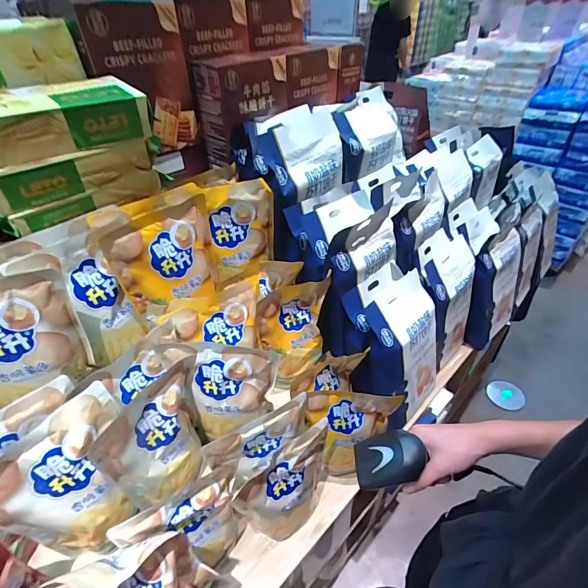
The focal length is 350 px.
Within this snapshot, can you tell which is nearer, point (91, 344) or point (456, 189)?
point (91, 344)

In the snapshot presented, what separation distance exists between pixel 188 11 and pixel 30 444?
847mm

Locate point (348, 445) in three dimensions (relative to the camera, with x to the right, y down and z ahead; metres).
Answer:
(0.114, 0.315, 0.700)

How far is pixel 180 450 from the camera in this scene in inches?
22.59

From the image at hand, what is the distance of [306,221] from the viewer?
2.480 feet

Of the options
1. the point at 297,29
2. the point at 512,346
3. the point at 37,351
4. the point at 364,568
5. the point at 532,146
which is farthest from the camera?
the point at 532,146

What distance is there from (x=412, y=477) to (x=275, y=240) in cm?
52.7

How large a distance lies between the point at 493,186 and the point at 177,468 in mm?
1268

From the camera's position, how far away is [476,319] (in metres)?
1.035

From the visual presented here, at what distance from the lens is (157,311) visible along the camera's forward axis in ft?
2.130

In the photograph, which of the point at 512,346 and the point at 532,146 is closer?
the point at 512,346

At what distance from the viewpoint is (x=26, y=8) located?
75.7 cm

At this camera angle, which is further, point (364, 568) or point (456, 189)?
point (364, 568)

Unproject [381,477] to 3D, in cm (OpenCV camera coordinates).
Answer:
(11.6, 24.3, 44.3)

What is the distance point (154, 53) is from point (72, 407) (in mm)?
674

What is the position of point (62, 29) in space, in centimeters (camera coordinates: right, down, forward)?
(-40.0, -45.3, 65.1)

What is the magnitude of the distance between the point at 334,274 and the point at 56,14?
679 millimetres

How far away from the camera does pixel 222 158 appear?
85.3cm

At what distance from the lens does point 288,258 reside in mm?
787

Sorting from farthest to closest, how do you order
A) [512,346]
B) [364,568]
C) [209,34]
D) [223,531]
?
1. [512,346]
2. [364,568]
3. [209,34]
4. [223,531]

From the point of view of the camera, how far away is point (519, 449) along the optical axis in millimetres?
425

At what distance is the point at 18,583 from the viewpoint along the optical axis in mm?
454

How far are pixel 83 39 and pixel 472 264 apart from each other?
3.150 feet
